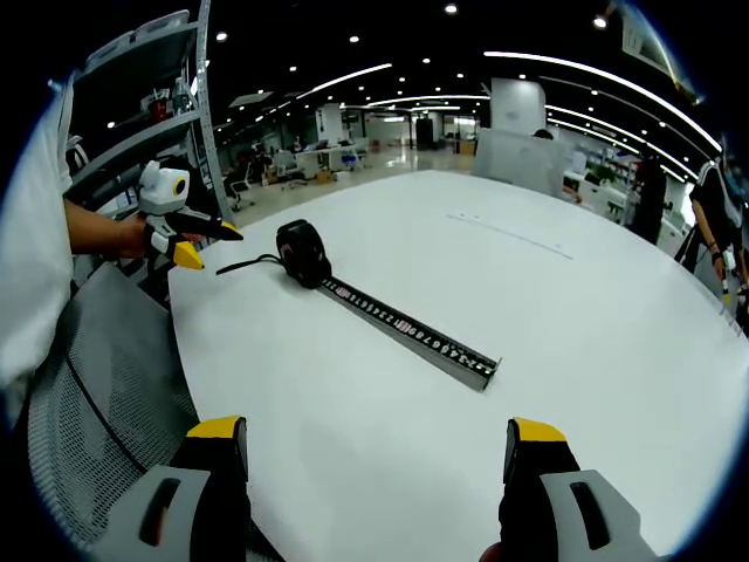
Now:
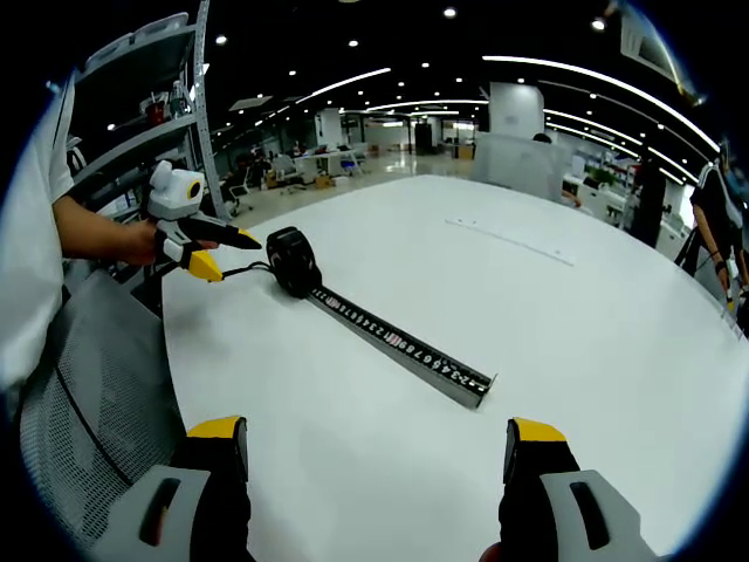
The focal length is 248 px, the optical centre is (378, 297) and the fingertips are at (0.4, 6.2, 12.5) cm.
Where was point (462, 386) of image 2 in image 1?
[470, 369]
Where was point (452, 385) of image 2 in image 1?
[460, 369]
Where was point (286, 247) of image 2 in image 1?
[296, 239]
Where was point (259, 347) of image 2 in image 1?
[266, 338]
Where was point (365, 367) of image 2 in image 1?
[373, 355]
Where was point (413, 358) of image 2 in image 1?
[423, 344]
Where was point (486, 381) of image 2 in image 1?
[492, 364]
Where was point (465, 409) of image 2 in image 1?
[472, 391]
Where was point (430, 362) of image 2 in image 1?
[438, 347]
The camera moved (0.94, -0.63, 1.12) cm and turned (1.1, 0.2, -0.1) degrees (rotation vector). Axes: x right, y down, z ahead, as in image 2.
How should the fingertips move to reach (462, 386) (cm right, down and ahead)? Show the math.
Same point in image 1: (470, 369)
Lens distortion: too large to triangulate
Estimated depth ≈ 19.0 cm
Right of the camera ≈ 7.1 cm
Down from the camera ≈ 7.5 cm
Offset = (right, down, depth) - fingertips = (7.1, 7.5, 19.0) - (0.4, 6.2, 12.5) = (6.7, 1.3, 6.5) cm
If I closed now, would that point be between the fingertips? no
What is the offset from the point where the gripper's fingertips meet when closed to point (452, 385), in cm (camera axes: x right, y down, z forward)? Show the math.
Same point in image 1: (460, 369)
Lens distortion: too large to triangulate
Estimated depth ≈ 19.8 cm
Right of the camera ≈ 6.4 cm
Down from the camera ≈ 7.6 cm
Offset = (right, down, depth) - fingertips = (6.4, 7.6, 19.8) - (0.4, 6.2, 12.5) = (6.0, 1.4, 7.3) cm
If I closed now, would that point be between the fingertips? no
